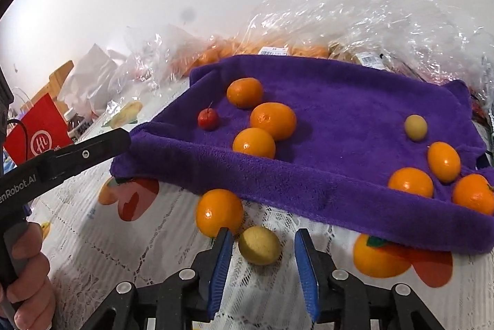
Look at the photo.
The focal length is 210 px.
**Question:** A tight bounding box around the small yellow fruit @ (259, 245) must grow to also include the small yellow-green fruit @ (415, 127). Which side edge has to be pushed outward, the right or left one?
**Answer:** Right

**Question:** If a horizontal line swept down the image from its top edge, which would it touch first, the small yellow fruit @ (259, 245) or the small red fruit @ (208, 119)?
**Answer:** The small red fruit

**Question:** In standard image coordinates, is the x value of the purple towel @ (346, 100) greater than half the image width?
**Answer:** Yes

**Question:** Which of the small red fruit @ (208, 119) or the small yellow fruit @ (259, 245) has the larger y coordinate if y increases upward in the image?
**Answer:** The small red fruit

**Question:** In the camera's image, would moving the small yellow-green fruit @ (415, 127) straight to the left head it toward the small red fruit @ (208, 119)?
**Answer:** Yes

